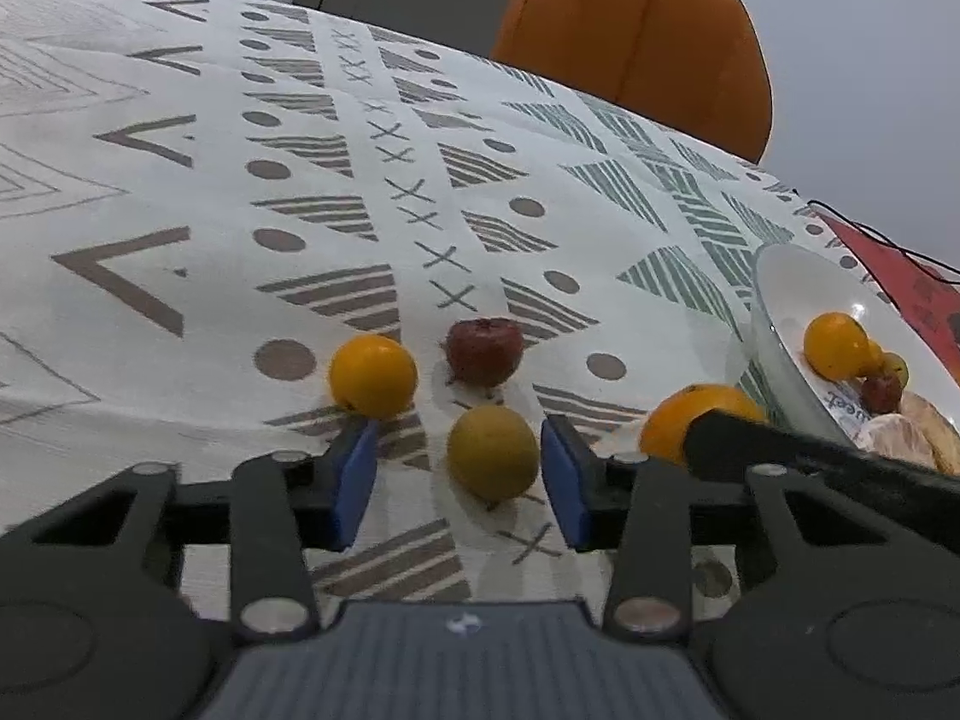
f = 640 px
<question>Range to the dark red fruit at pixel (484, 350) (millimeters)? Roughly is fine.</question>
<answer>198mm</answer>
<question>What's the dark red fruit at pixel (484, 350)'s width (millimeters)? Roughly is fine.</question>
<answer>25mm</answer>
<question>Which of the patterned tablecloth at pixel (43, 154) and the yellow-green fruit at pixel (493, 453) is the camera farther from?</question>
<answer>The patterned tablecloth</answer>
